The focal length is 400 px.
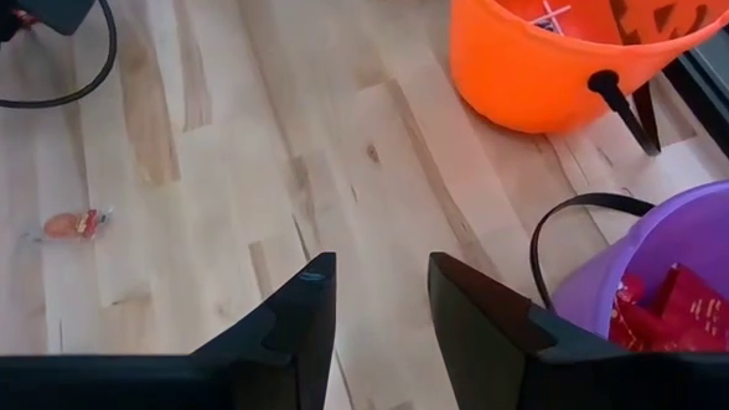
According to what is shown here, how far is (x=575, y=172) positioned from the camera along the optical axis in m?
0.34

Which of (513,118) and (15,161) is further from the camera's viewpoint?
(15,161)

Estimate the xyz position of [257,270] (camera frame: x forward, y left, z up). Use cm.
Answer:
(33.0, 8.9, -5.4)

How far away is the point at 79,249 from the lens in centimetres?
34.4

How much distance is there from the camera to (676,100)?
0.36 metres

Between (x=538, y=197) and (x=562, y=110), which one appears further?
(x=538, y=197)

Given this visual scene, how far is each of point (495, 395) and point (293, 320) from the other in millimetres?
38

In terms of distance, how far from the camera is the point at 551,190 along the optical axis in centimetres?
34.1

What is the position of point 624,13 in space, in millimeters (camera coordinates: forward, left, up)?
(342, -219, 162)

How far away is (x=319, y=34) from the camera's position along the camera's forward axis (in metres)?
0.41

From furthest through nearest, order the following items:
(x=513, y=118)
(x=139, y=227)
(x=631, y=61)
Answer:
(x=139, y=227) → (x=513, y=118) → (x=631, y=61)

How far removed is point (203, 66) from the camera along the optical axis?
1.329ft

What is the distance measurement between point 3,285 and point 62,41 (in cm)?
26.5

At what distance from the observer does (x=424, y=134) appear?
365 mm

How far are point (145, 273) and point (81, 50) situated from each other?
26.9 centimetres

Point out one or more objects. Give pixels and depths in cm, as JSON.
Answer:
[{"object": "purple bucket", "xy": [686, 253], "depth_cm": 26.9}]

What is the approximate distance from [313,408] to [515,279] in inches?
10.90

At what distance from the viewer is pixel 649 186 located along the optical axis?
33.8 cm
